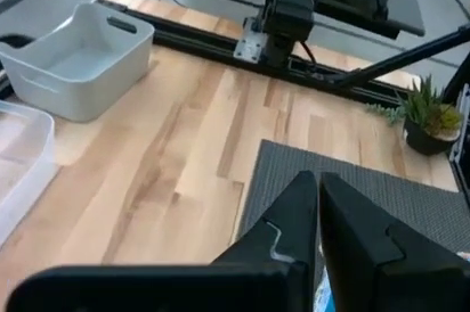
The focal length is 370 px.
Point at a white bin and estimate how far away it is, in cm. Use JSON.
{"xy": [73, 70], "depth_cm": 60.3}
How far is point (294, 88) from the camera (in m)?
0.732
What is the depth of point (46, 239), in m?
0.397
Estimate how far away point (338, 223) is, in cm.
7.9
